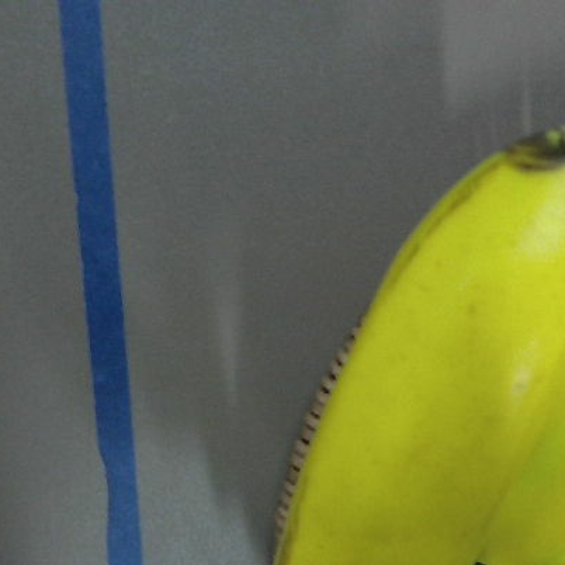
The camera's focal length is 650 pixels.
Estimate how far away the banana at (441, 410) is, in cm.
11.2
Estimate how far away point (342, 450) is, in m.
0.113
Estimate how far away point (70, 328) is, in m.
0.180
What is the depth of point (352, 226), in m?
0.188
